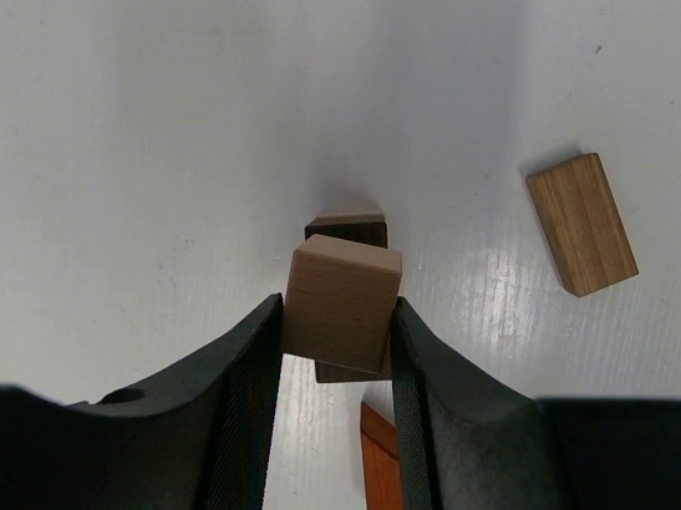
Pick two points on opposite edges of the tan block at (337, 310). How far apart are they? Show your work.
Physical size ≈ 3.8 cm
Endpoints: (327, 363), (352, 242)
Apparent size = √((352 − 327)² + (363 − 242)²) = 124 px
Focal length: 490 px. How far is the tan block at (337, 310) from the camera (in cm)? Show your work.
Distance from the camera = focal length × physical size / apparent size = 490 × 3.8 / 124 = 15.0 cm
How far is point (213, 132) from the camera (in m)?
0.229
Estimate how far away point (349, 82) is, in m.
0.224
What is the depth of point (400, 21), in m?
0.219
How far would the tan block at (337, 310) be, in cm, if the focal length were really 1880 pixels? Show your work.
Distance from the camera = focal length × physical size / apparent size = 1880 × 3.8 / 124 = 57.6 cm
